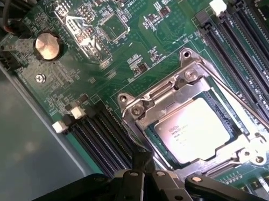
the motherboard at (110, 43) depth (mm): 155
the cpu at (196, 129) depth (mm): 155
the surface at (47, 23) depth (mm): 158
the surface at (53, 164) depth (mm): 161
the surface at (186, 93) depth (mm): 148
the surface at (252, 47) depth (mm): 139
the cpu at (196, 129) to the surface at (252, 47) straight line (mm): 66
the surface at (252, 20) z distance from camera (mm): 135
